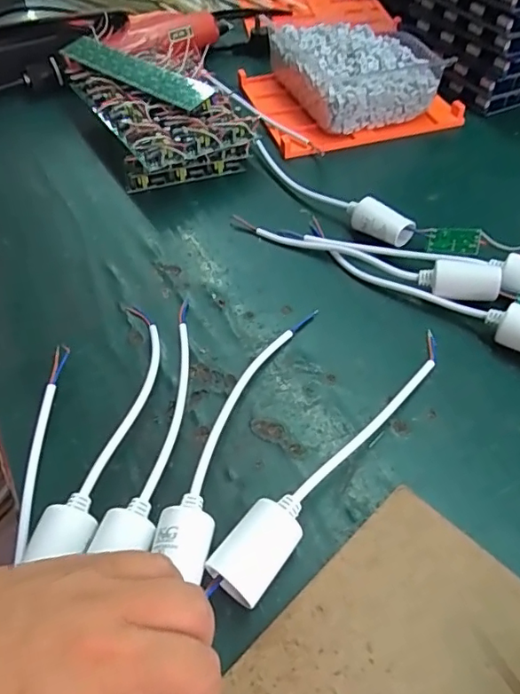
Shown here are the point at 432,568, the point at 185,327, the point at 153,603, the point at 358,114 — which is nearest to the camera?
the point at 153,603

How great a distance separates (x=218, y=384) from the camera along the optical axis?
1.107ft

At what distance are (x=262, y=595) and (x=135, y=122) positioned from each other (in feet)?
1.32

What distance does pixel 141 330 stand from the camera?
0.37 metres

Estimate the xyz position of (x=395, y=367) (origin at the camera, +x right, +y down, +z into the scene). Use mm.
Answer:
(87, 13, 340)

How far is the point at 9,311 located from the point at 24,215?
0.12 metres

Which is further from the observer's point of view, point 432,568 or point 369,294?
point 369,294

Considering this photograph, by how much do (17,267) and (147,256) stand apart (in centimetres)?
10.3

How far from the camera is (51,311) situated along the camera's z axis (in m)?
0.38

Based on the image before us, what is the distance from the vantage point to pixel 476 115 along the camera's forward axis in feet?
1.77

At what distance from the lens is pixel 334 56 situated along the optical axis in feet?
1.71

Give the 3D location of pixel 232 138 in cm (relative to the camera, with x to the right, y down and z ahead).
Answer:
(-2.4, -18.3, 46.4)

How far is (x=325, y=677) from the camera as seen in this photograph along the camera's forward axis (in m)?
0.23

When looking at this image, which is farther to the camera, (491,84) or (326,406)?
(491,84)

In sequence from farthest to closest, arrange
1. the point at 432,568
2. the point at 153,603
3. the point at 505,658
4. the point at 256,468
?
the point at 256,468, the point at 432,568, the point at 505,658, the point at 153,603

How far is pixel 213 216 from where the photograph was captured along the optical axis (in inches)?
18.19

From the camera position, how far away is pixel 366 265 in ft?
1.30

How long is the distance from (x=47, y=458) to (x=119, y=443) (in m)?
0.04

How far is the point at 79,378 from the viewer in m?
0.34

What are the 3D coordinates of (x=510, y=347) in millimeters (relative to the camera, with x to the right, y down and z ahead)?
(161, 0, 341)

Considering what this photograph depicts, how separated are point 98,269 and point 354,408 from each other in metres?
0.22

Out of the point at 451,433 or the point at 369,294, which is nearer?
the point at 451,433

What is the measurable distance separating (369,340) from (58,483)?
211 mm
